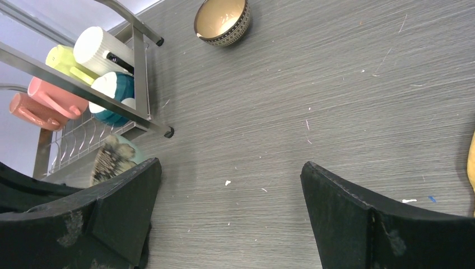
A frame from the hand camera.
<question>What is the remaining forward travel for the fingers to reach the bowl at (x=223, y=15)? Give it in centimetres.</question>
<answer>35.9 centimetres</answer>
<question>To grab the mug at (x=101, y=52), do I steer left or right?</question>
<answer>Left</answer>
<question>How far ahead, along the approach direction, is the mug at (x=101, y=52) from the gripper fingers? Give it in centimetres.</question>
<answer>34.6 centimetres</answer>
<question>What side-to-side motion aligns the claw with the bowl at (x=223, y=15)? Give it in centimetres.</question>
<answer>Left: 1.6 centimetres</answer>
